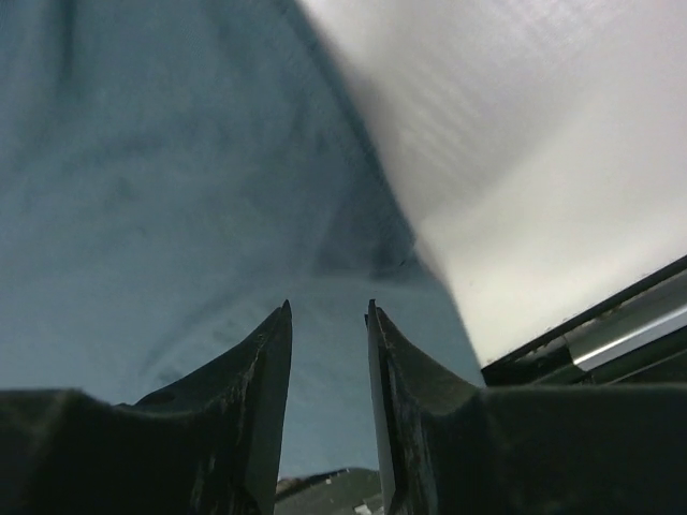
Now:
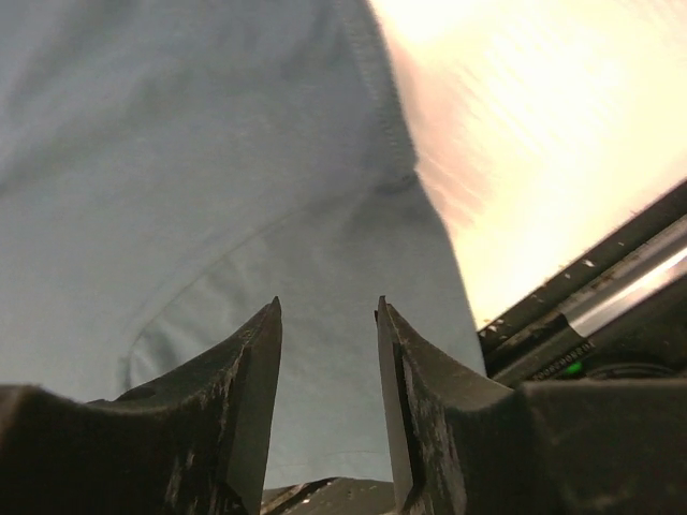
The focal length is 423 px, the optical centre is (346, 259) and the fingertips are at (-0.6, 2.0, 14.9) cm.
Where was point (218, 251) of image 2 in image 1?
[219, 312]
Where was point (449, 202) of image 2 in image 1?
[449, 273]
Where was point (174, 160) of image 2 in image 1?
[163, 240]
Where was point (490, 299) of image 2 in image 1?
[493, 346]
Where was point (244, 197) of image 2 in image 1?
[238, 271]
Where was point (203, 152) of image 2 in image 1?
[191, 234]
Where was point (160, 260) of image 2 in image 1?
[163, 319]
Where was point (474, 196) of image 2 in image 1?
[476, 267]
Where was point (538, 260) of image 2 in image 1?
[542, 315]
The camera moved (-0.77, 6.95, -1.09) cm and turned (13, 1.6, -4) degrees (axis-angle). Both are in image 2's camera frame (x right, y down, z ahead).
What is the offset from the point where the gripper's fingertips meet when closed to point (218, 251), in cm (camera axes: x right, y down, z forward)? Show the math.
Same point in image 1: (219, 312)
Lens distortion: small
With the camera's turn undone = (219, 312) rotated by (-13, -1.6, 4) degrees = (192, 405)
Shift in y = 405 - 251 = 154 px
Pixels from centre = 405 - 259 = 146 px
Depth = (focal length · move down - pixels from centre · move ahead) / shift = (423 · 6.95 - 146 · (-1.09)) / 154 = (2939.85 - (-159.14)) / 154 = 3098.99 / 154 = 20.1 cm
Right of the camera = (x - centre x) · depth / focal length = (218 - 346) · 20.1 / 423 = -6.1 cm
Down from the camera = (y - centre y) · depth / focal length = (251 - 259) · 20.1 / 423 = -0.4 cm
From the fingertips = (right, down, depth) - fingertips = (-6.1, -0.4, 20.1) - (-0.6, 2.0, 14.9) = (-5.5, -2.4, 5.2) cm
Between the fingers? no
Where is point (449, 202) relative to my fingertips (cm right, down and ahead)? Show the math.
Same point in image 1: (449, 273)
Lens distortion: small
With the camera's turn undone = (449, 273) rotated by (-13, -1.6, 4) degrees = (435, 378)
Shift in y = 378 - 202 = 176 px
Pixels from centre = 378 - 259 = 119 px
Depth = (focal length · move down - pixels from centre · move ahead) / shift = (423 · 6.95 - 119 · (-1.09)) / 176 = (2939.85 - (-129.71)) / 176 = 3069.56 / 176 = 17.4 cm
Right of the camera = (x - centre x) · depth / focal length = (449 - 346) · 17.4 / 423 = 4.2 cm
Down from the camera = (y - centre y) · depth / focal length = (202 - 259) · 17.4 / 423 = -2.3 cm
From the fingertips = (right, down, depth) - fingertips = (4.2, -2.3, 17.4) - (-0.6, 2.0, 14.9) = (4.8, -4.3, 2.5) cm
Between the fingers? no
